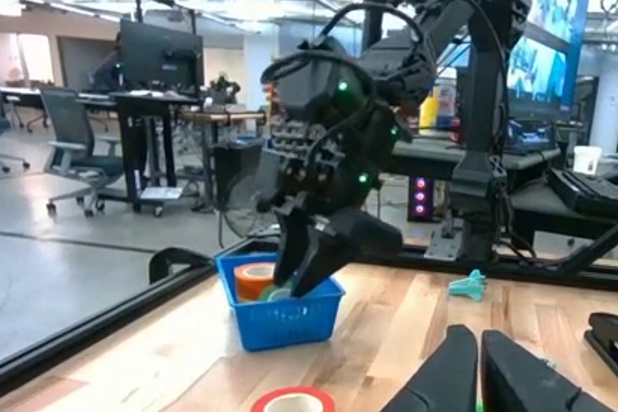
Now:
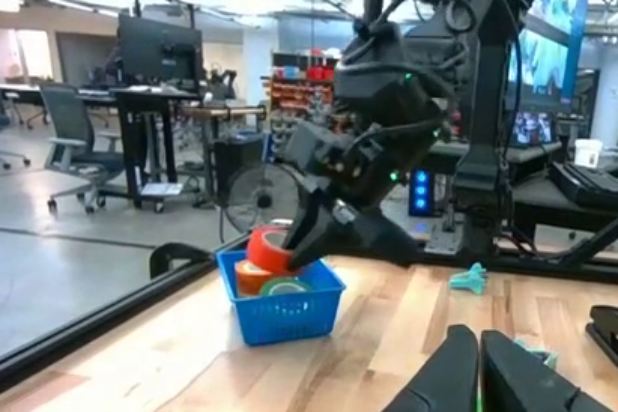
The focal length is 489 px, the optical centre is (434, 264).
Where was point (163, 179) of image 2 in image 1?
[162, 183]
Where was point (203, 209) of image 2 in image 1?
[202, 214]
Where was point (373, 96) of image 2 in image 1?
moved
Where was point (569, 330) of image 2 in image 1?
[567, 337]
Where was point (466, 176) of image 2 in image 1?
[461, 182]
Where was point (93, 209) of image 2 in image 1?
[93, 213]
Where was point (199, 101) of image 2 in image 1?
[199, 106]
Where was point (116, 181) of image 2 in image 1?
[115, 185]
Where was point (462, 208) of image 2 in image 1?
[460, 214]
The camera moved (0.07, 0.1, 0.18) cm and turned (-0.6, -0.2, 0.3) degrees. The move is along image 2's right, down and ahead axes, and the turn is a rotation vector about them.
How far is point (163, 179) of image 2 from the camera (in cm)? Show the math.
Match in image 1: (162, 183)
Lens distortion: small
Without the rotation = (162, 183) rotated by (0.6, 0.2, -0.3) degrees = (163, 179)
Disparity in x = 163 - 163 = 0 px, too small to triangulate
Depth ≈ 351.2 cm
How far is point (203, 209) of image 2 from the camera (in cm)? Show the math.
Match in image 1: (202, 214)
Lens distortion: small
Without the rotation = (202, 214) rotated by (0.6, 0.2, -0.3) degrees = (204, 210)
Disparity in x = 204 - 203 = 1 px, too small to triangulate
Depth ≈ 348.9 cm
